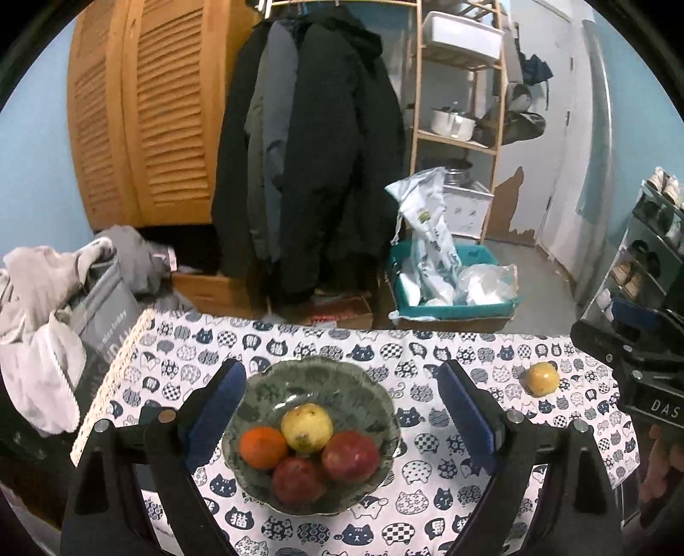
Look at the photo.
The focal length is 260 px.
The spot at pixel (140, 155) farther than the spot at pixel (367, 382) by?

18.0 centimetres.

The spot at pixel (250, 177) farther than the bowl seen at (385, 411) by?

19.1 centimetres.

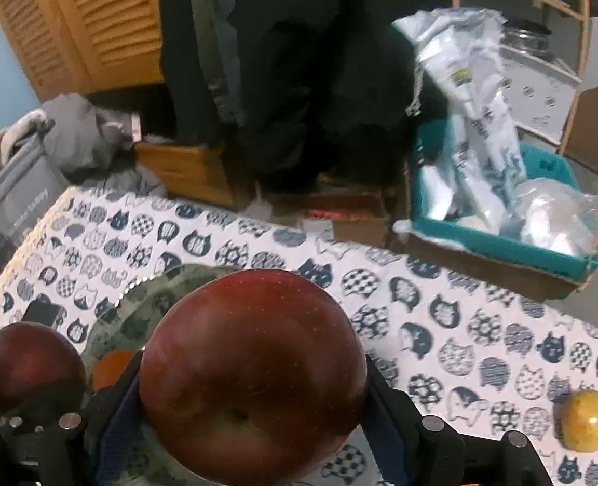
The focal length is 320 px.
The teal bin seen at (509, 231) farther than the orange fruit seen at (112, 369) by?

18.0 centimetres.

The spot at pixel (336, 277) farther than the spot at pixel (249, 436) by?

26.3 centimetres.

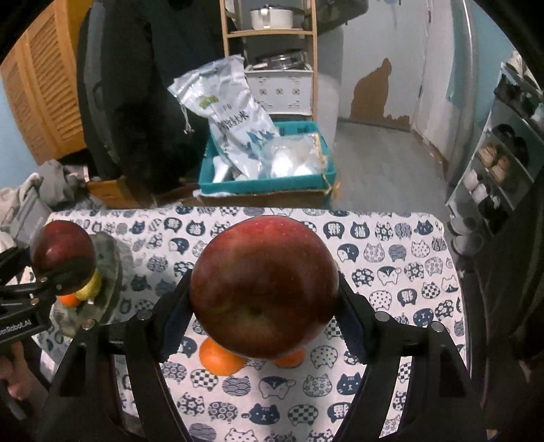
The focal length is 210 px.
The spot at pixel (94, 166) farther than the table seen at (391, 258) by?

50.6 centimetres.

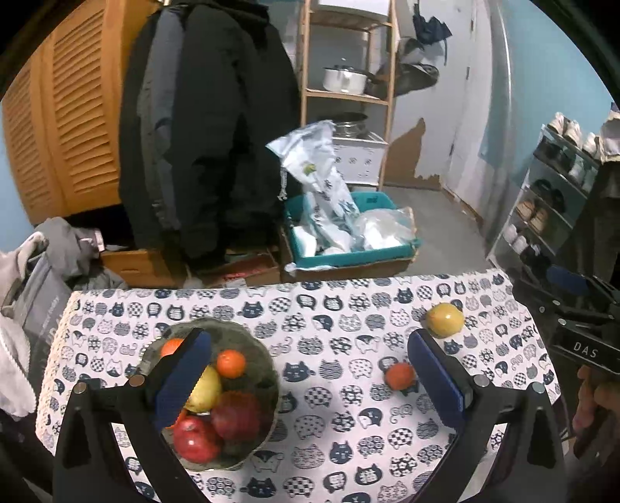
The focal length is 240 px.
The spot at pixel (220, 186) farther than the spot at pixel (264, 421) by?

30.0 centimetres.

